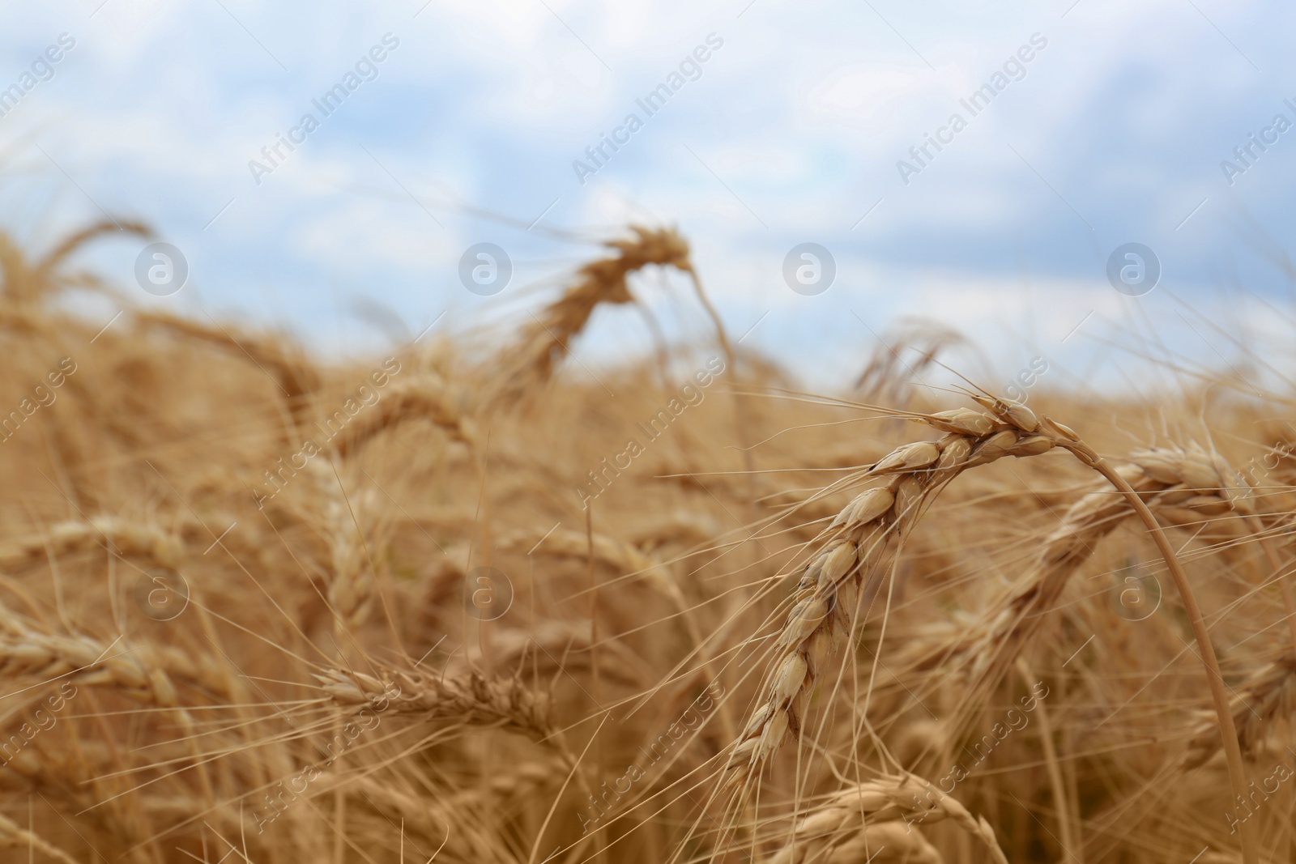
What's the minimum gripper opening that fits around the dry wheat husk at pixel column 865, row 559?
around 1.1 centimeters
How long is the dry wheat husk at pixel column 865, row 559, measured along its longest visible side?
around 8.5 centimeters
